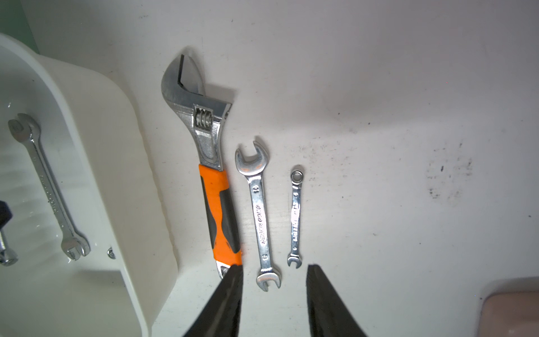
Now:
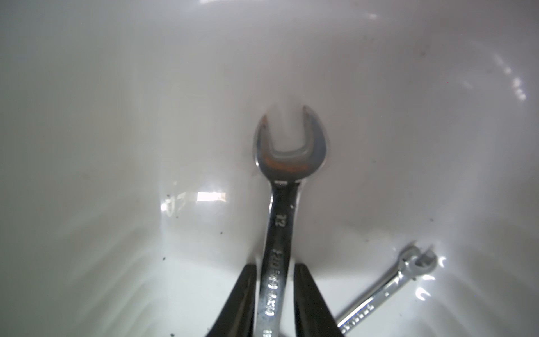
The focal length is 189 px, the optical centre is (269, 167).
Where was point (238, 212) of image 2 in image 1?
[61, 170]
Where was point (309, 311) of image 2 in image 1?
on the gripper
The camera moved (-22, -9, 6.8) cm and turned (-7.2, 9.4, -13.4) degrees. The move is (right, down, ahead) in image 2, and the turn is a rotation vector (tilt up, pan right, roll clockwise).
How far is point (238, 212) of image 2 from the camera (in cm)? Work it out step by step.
In image 1: (61, 170)
Lens distortion: small
With the camera's turn undone = (61, 170) rotated by (7.2, -9.4, 13.4) degrees = (-21, 78)
Disparity in x = -21 − 238 = -259 px
Pixels from centre = -21 − 269 = -290 px
Depth = (focal length × move right − pixels from centre × move ahead) / disparity = (189 × (-22) − (-290) × 6.8) / (-259) = (-4158 − (-1972)) / (-259) = -2186 / (-259) = 8.4 cm
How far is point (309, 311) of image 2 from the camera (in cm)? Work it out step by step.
In image 1: it moves with the camera, so can't triangulate
Depth by eye ≈ 6.5 cm
